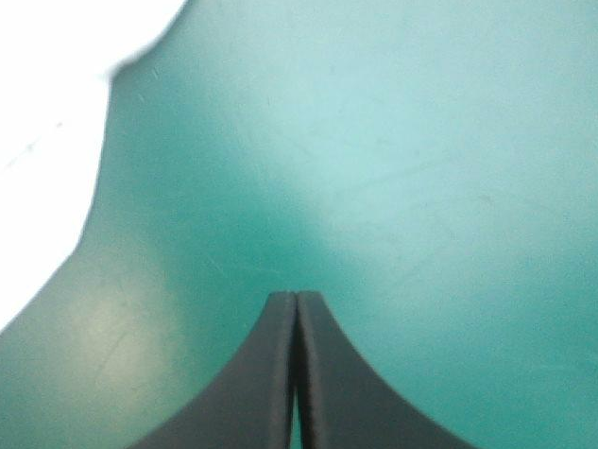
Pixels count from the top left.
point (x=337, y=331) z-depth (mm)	96
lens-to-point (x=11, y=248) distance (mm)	232
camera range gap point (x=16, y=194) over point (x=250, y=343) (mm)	140
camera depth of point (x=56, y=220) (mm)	231
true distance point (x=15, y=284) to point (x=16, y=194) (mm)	44
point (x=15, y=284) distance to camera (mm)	233
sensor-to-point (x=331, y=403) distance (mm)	72
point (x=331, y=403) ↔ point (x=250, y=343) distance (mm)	24
